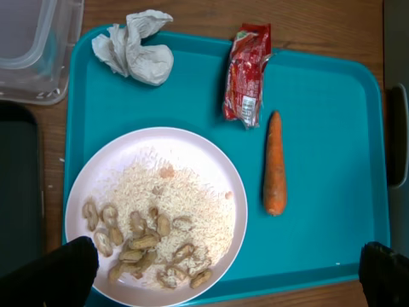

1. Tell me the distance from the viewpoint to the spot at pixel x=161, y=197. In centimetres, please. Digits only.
30.6
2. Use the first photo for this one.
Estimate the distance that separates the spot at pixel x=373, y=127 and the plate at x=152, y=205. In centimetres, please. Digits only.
33.4
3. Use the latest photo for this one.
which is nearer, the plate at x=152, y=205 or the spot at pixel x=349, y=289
plate at x=152, y=205
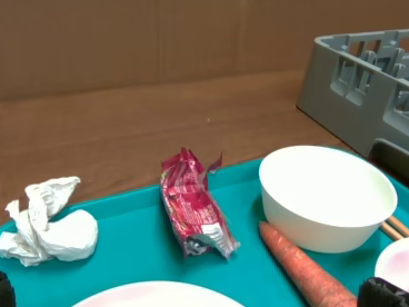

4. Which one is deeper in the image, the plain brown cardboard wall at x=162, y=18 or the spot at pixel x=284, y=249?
plain brown cardboard wall at x=162, y=18
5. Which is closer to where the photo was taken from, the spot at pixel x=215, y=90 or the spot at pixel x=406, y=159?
spot at pixel x=406, y=159
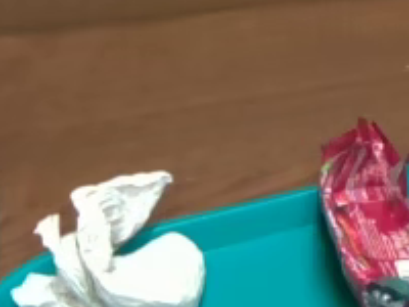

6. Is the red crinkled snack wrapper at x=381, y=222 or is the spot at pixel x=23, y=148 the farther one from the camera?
spot at pixel x=23, y=148
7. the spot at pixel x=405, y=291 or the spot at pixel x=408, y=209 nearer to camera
spot at pixel x=405, y=291
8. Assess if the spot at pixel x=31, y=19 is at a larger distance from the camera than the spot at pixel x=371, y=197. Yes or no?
yes
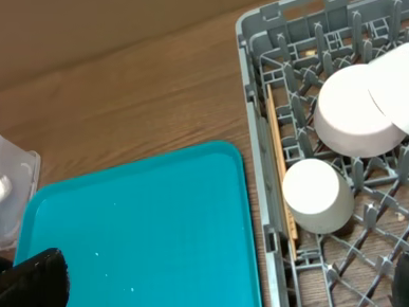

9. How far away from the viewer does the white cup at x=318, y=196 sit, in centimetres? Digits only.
32.9
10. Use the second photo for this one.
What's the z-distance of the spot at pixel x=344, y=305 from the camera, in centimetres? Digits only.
24.4
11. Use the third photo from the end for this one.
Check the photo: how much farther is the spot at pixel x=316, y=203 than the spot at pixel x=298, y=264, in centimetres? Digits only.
6.6
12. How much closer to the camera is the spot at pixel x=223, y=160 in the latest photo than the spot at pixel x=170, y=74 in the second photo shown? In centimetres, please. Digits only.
10.0
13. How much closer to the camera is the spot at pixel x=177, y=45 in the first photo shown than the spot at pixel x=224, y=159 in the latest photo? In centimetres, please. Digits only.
20.6
